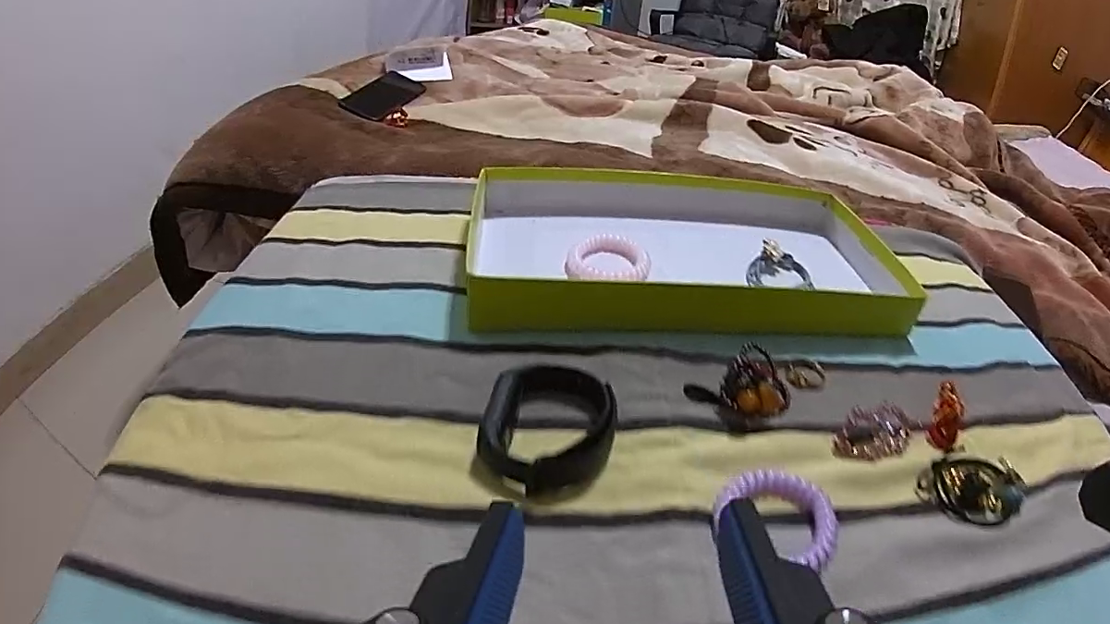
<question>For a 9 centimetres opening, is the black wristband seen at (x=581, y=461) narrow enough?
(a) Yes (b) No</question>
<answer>(a)</answer>
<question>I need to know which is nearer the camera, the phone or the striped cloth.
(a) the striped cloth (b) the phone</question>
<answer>(a)</answer>
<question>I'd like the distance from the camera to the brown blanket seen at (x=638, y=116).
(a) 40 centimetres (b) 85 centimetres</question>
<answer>(b)</answer>
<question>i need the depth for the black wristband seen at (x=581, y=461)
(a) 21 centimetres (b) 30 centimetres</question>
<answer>(a)</answer>
